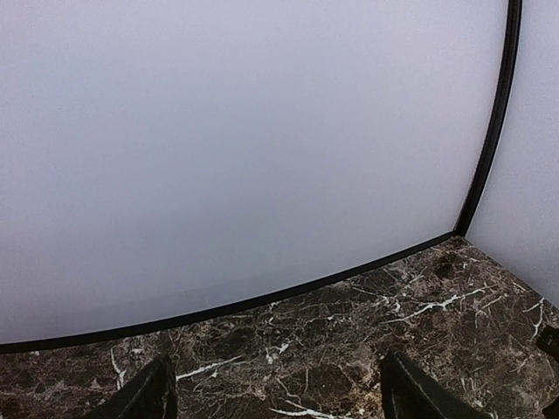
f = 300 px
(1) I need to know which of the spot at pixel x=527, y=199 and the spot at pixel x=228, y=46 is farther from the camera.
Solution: spot at pixel x=527, y=199
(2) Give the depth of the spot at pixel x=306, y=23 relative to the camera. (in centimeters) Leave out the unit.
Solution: 32.3
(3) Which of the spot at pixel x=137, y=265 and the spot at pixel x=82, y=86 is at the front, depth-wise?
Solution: spot at pixel x=82, y=86
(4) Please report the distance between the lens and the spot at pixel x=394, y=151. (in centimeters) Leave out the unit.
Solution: 49.6
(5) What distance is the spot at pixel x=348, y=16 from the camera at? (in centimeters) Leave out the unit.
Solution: 34.0
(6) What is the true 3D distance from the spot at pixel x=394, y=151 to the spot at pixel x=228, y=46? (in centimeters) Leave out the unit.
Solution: 33.9
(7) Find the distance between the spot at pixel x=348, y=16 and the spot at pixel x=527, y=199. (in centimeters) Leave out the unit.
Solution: 62.8
